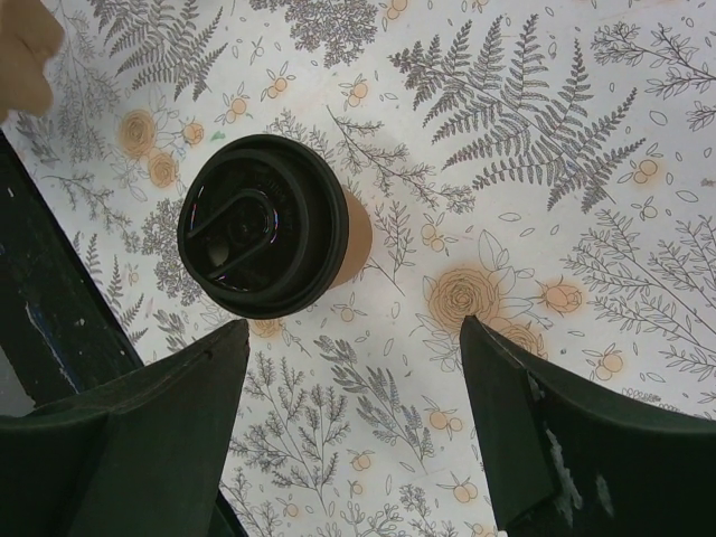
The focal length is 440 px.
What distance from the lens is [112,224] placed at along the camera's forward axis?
0.365 meters

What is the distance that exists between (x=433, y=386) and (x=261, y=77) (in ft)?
0.809

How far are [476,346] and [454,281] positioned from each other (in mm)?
143

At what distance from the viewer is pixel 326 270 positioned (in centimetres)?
20.1

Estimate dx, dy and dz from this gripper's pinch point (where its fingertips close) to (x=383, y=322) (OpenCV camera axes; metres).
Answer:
(0.018, 0.013, 0.140)

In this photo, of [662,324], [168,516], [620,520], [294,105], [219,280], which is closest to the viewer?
[620,520]

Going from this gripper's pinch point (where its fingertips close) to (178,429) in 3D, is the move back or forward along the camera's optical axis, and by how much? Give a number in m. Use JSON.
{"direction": "back", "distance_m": 0.057}

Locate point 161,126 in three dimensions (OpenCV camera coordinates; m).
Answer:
(-0.156, -0.116, 0.347)

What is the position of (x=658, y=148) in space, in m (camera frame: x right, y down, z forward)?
(0.163, -0.068, 0.236)

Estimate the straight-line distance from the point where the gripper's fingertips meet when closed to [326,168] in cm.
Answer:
8.6

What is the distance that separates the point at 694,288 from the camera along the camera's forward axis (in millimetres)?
232

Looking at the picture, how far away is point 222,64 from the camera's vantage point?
0.327 m

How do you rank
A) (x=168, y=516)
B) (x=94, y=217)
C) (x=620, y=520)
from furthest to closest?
(x=94, y=217) → (x=168, y=516) → (x=620, y=520)

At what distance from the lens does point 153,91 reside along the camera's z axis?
1.144ft

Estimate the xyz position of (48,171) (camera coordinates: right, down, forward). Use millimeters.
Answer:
(-278, -91, 389)

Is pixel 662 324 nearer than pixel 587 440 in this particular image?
No

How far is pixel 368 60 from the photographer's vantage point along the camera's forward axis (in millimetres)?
289

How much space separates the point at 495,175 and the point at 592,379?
0.131 metres

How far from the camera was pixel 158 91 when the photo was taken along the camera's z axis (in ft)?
1.139

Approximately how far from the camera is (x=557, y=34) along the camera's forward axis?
252 millimetres

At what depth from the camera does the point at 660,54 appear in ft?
0.771

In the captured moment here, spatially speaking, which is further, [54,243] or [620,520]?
[54,243]

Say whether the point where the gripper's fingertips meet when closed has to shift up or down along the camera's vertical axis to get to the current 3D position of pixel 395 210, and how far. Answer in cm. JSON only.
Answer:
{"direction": "up", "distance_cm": 6.0}

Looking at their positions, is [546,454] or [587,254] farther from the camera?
[587,254]

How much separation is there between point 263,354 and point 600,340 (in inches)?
8.63

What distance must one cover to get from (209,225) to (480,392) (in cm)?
14.4

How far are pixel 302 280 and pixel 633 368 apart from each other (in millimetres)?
190
